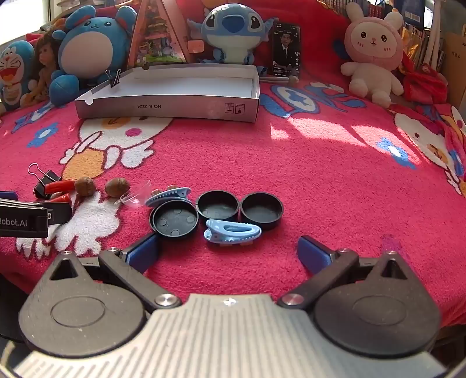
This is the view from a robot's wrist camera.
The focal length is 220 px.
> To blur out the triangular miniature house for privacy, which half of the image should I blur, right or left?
Left
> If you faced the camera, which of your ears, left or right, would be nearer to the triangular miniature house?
Right
